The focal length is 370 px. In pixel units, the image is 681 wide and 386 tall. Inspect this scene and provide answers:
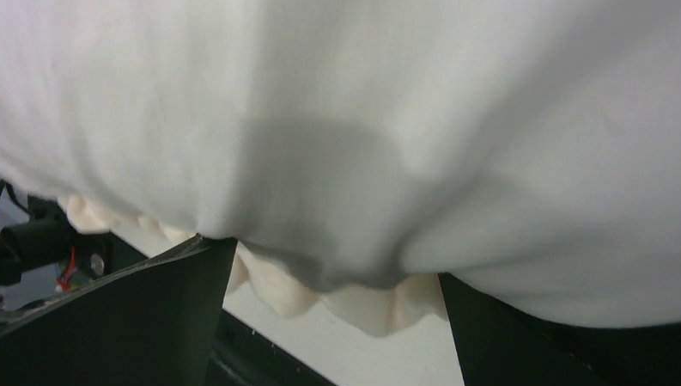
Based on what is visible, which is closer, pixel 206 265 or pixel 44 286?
pixel 206 265

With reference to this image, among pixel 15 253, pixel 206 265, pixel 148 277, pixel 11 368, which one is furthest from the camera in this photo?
pixel 15 253

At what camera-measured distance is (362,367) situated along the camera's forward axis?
1.009ft

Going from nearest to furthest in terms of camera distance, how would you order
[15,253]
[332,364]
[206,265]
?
1. [206,265]
2. [332,364]
3. [15,253]

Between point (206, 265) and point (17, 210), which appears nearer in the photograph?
point (206, 265)

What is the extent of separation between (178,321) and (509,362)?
0.085m

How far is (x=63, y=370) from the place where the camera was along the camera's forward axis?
6.0 cm

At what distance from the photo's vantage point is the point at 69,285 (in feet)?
1.737

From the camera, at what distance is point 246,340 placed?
1.201 feet

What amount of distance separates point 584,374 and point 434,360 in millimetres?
234

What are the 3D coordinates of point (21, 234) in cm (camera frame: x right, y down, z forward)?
(-39.4, 5.1, 45.3)

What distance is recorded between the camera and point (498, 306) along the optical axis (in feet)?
0.304

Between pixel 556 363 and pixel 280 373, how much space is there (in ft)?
1.077

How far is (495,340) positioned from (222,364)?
36.5 centimetres

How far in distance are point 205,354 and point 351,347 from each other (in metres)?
0.208

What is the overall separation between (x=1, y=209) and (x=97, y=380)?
68.5cm

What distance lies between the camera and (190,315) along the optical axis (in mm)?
107

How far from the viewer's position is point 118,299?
80mm

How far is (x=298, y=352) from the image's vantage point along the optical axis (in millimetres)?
340

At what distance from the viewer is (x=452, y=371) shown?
26.8cm

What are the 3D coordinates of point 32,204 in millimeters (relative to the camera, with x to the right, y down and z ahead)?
(-450, 16, 537)

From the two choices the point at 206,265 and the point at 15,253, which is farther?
the point at 15,253

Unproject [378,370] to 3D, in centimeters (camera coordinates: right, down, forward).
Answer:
(3.1, 14.3, 30.0)
